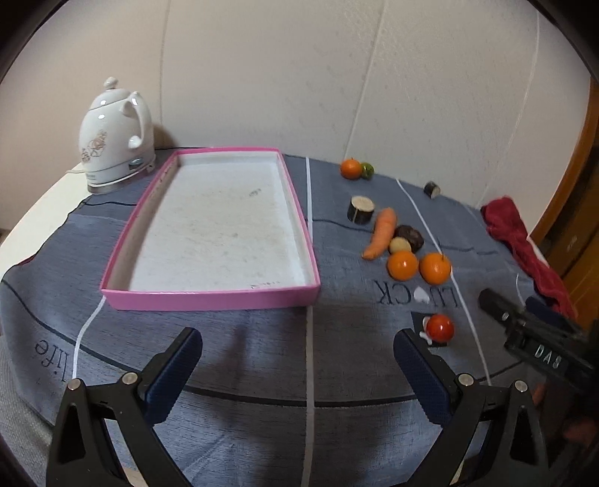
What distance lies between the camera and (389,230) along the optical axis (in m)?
0.266

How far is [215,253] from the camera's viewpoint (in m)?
0.221

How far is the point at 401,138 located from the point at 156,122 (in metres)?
0.505

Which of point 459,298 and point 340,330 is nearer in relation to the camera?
point 340,330

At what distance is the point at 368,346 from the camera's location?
179 millimetres

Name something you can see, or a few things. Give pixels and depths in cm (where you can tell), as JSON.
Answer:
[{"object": "pink tray", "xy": [210, 299], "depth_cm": 16.4}, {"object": "white kettle", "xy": [116, 139]}]

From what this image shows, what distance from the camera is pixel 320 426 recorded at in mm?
129

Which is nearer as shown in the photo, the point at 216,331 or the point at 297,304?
the point at 216,331

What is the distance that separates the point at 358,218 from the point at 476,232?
0.288 m

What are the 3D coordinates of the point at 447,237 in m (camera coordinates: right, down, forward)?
(0.249, -0.041, 0.325)

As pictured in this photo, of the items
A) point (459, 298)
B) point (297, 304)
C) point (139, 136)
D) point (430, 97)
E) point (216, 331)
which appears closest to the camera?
point (216, 331)

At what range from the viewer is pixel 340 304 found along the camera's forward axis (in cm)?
20.5

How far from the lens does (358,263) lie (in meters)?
0.246

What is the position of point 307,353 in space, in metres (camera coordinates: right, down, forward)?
(0.007, 0.071, 0.168)

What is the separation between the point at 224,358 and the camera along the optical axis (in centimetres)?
15.3

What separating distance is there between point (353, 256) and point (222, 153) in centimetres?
28.1

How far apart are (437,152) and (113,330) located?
0.591 metres

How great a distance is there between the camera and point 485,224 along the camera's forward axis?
411 millimetres
